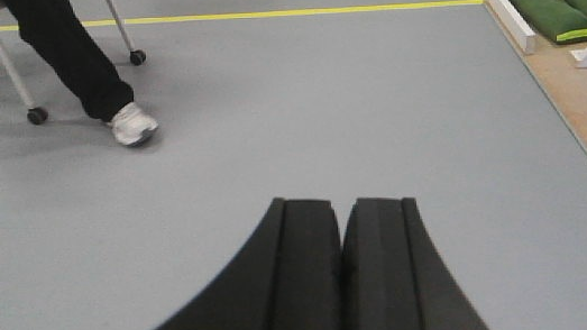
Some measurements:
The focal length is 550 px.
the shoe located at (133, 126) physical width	0.11 m
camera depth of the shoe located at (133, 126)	1.69 m
